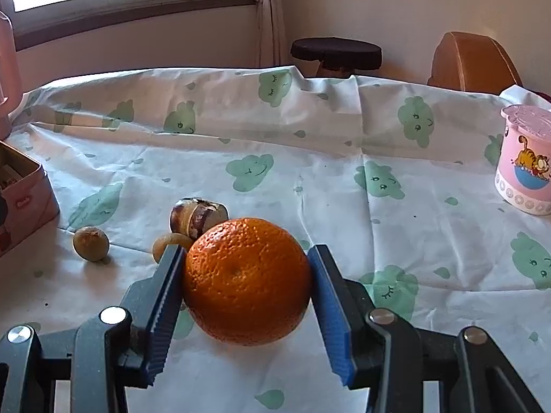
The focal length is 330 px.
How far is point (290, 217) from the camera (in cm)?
25.3
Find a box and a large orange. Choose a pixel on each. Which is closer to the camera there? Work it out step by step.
Box: pixel (25, 184), depth ≈ 22.7 cm
Large orange: pixel (248, 276), depth ≈ 9.6 cm
Comparison: 9.6 < 22.7
Closer: large orange
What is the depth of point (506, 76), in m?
0.880
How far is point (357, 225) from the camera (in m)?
0.237
